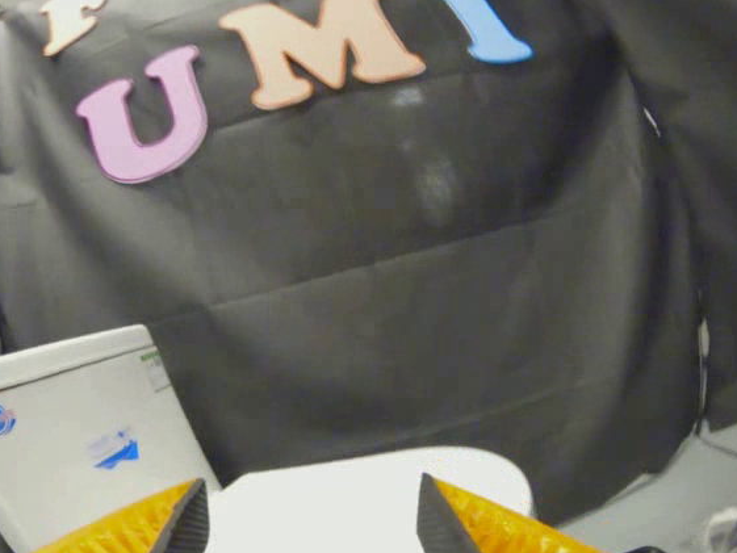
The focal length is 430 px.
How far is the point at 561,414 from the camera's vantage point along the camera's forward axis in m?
0.733

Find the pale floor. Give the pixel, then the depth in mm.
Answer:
(652, 506), 595 mm

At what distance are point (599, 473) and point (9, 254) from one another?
4.514 feet

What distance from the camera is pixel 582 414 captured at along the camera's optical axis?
0.731 metres

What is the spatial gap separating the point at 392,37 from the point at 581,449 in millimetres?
1004

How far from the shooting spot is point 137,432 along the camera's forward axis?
44.1 cm

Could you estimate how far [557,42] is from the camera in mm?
775

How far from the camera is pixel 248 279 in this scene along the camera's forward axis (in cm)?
74.3

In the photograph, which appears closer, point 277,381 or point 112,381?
point 112,381

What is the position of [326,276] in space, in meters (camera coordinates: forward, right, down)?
(0.750, -0.073, -0.001)

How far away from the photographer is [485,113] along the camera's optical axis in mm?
766

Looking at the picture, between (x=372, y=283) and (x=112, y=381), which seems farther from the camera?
(x=372, y=283)

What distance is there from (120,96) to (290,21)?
39.9cm

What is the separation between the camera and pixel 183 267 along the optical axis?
738 mm

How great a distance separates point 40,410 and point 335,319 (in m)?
0.505

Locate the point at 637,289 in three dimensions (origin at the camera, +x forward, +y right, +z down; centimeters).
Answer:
(75.2, 54.7, 1.4)

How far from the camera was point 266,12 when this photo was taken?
717mm

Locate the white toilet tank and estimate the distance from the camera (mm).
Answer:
(63,443), 339 mm

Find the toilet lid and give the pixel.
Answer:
(325,548)
